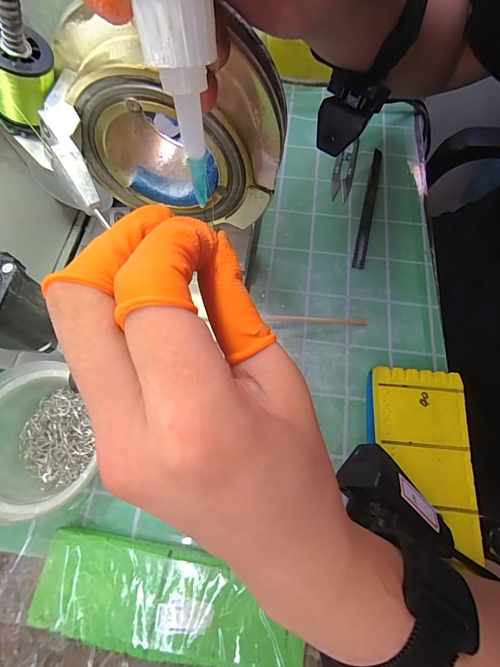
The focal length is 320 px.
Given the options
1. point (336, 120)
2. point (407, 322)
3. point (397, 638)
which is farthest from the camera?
point (407, 322)

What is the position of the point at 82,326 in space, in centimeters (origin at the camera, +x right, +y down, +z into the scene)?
(-4.5, -0.2, 8.7)

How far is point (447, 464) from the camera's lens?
0.229 m

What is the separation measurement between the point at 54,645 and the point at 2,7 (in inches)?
13.55

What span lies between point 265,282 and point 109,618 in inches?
10.74

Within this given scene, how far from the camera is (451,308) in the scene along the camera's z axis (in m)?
0.370

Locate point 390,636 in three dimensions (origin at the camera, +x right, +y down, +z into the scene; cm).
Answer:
(5.2, 11.1, 11.9)

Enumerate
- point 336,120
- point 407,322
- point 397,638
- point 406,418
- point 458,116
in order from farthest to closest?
point 458,116
point 407,322
point 406,418
point 336,120
point 397,638

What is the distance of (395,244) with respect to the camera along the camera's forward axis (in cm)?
32.1

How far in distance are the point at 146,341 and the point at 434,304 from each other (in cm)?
29.5

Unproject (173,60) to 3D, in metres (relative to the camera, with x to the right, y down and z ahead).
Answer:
(-0.021, -0.075, 0.086)

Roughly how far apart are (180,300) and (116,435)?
0.040 m

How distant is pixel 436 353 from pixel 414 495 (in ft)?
0.469

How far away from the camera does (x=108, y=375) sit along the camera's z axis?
87 mm

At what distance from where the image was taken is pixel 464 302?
365mm

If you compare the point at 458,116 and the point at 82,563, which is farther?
the point at 458,116

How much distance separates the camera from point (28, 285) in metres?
0.207

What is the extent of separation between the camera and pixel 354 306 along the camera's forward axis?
0.300 m

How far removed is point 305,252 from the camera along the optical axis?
321 millimetres

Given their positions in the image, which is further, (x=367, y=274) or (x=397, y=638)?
(x=367, y=274)

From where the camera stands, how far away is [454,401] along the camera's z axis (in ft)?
0.802

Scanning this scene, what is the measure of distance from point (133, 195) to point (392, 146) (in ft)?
1.042

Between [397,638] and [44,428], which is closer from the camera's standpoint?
[397,638]
